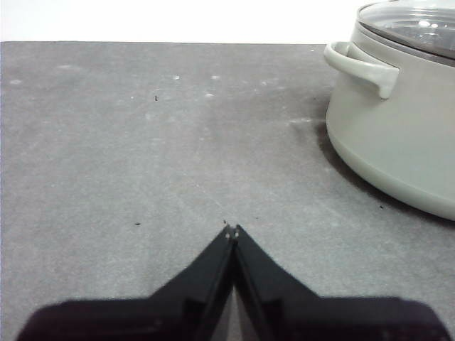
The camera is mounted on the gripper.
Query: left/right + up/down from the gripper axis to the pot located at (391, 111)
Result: Right 12.6 cm; up 2.5 cm.
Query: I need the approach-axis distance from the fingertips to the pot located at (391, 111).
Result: 14.3 cm.
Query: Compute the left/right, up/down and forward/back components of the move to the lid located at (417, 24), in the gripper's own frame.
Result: Right 20.7 cm; up 9.9 cm; forward 28.2 cm.
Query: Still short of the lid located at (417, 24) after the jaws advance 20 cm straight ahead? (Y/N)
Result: Y.
